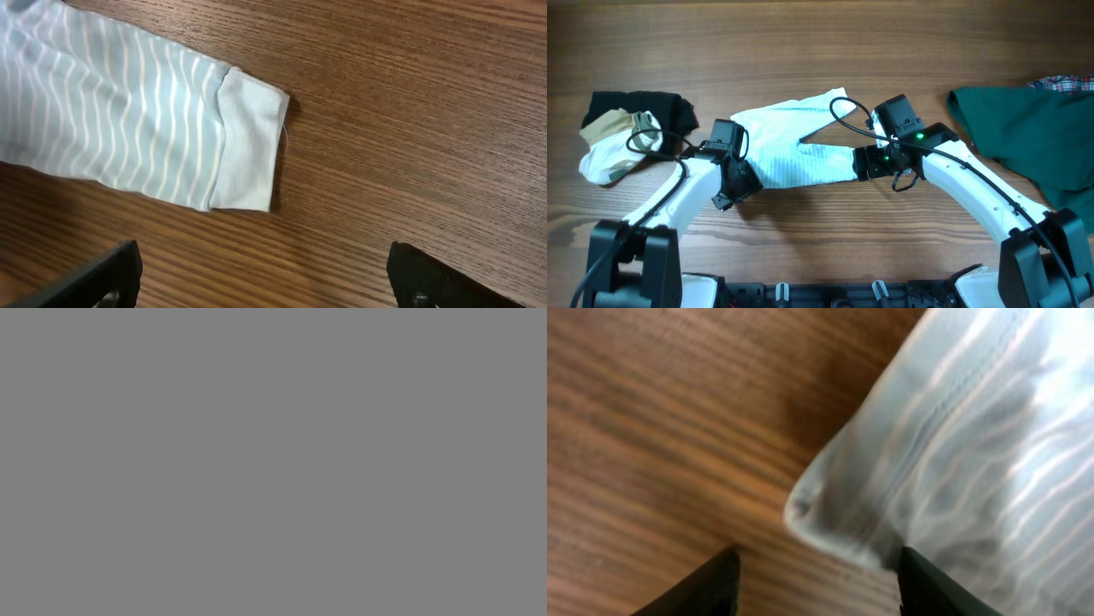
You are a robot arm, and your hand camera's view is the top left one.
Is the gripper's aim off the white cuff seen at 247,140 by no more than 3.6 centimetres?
yes
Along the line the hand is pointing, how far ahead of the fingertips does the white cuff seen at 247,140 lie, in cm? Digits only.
6.7
